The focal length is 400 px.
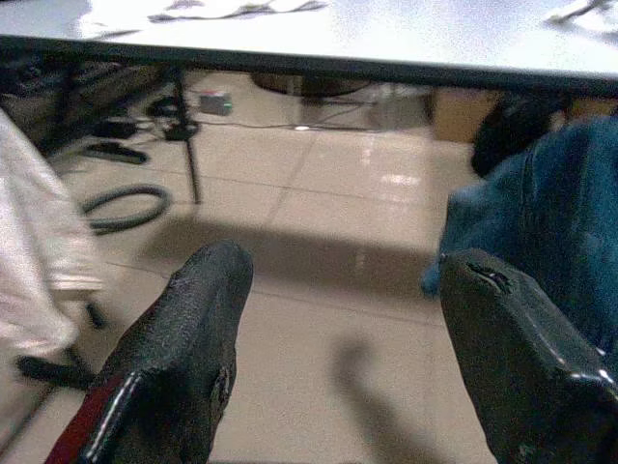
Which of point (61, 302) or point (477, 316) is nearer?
point (477, 316)

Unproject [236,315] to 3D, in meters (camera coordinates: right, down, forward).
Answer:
(-0.017, 0.018, 0.086)

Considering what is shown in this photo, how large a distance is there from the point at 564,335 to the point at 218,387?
0.200ft

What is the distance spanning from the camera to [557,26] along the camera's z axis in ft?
1.908

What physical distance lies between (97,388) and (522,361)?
0.218ft

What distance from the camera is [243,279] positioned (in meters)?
0.093

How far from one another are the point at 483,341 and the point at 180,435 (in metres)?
0.058

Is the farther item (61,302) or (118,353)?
(61,302)

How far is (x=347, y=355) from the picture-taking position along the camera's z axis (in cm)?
93.4

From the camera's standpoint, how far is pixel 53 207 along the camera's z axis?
54.3 cm

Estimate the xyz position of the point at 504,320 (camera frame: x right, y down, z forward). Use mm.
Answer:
(34, 15, 69)

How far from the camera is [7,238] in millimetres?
512

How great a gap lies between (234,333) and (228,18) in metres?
0.694

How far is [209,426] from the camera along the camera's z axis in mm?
71

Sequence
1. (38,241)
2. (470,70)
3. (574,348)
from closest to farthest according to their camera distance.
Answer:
(574,348) < (470,70) < (38,241)

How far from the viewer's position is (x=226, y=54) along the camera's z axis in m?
0.471

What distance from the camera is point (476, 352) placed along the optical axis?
0.260 feet
